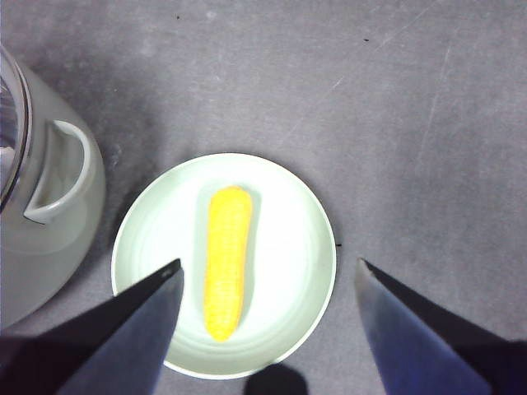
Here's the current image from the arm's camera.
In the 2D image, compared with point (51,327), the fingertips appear higher.
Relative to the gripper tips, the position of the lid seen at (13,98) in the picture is higher.
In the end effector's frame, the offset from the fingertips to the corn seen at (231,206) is 1.3 inches left, 2.2 inches down and 7.5 inches forward.
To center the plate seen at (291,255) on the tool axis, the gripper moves 0.8 inches right and 4.3 inches down.
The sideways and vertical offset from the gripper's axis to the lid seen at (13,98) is 7.2 inches left and 1.6 inches up.
